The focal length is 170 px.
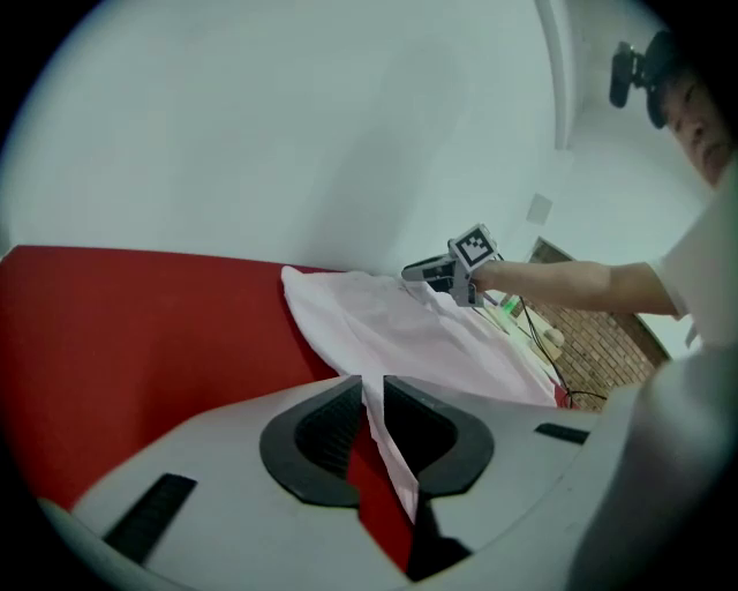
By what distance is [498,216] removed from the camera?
2.277 ft

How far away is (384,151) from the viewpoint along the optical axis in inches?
9.96

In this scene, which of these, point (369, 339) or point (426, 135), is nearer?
point (369, 339)

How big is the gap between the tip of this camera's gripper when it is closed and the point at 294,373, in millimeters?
78

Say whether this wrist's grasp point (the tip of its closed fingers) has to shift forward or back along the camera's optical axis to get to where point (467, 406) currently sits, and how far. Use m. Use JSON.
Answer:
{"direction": "back", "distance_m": 0.045}

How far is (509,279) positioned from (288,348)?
0.366m

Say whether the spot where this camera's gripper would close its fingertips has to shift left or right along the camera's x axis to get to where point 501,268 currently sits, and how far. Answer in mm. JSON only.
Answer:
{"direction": "right", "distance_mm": 234}

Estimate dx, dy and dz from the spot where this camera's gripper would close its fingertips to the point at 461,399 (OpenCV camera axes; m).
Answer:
(0.035, -0.002, -0.039)

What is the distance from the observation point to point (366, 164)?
0.253 metres

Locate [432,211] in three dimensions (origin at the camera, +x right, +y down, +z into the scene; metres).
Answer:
(0.159, -0.212, 0.418)

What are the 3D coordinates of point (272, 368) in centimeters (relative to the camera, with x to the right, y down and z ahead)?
(-8.2, 6.3, 12.6)

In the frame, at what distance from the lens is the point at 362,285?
308mm

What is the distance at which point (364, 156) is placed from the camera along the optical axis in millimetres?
243

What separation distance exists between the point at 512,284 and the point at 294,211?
39.9 centimetres

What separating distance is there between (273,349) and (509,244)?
5.066 feet

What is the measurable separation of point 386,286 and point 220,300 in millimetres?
281

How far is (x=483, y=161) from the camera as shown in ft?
1.314

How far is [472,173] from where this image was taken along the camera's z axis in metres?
0.409

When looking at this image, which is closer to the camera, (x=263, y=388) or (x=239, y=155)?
(x=263, y=388)

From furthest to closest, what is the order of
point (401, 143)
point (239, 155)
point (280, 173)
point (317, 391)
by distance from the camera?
point (401, 143) → point (280, 173) → point (239, 155) → point (317, 391)

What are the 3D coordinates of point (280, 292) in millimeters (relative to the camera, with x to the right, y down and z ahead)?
(-118, 0, 210)

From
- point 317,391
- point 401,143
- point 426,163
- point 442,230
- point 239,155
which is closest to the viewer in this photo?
point 317,391

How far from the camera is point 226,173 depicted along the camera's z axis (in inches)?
6.07

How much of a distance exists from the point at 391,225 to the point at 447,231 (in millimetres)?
248

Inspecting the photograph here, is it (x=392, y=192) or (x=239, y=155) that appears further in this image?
(x=392, y=192)

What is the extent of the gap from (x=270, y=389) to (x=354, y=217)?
0.292 meters

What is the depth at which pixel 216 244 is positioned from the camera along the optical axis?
19.4 centimetres
